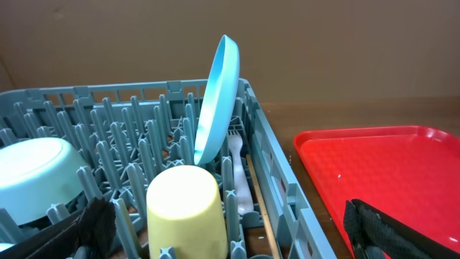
Prompt: Lateral offset, tool tip to the large red tray seen at (387, 165)?
(A) right 10.0 inches (B) left 10.0 inches
Response: A

Prompt: L/R offset to the wooden stick seen at (270, 237) from the tips?
(A) right 1.7 inches (B) left 1.7 inches
Response: A

Prompt: The wooden stick seen at (270, 237): still ahead of the fingertips after they advance 9.2 inches in the direction they face?
(A) Yes (B) No
Response: B

Prompt: Tell me how the hand must move, in its own frame, to be at the yellow cup seen at (185, 222).
(A) left 1.2 inches; up 2.4 inches; forward 2.0 inches (B) right 1.2 inches; up 2.4 inches; forward 2.0 inches (C) right 1.2 inches; down 2.4 inches; forward 2.0 inches (D) left 1.2 inches; down 2.4 inches; forward 2.0 inches
Response: D

Prompt: Measure how far the white plastic fork seen at (233, 137) is from the gripper's fingertips.
(A) 2.7 inches (B) 5.4 inches (C) 10.7 inches
Response: C

